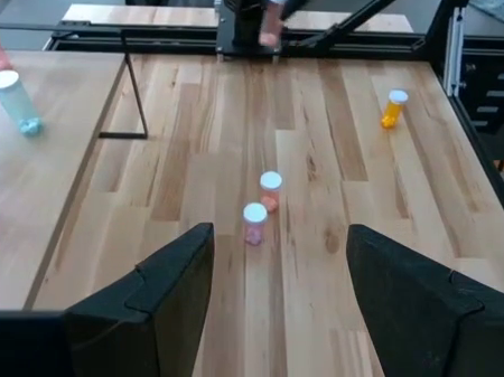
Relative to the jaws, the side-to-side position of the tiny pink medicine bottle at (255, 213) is 0.9 cm left.
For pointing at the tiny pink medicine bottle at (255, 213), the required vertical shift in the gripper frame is down.
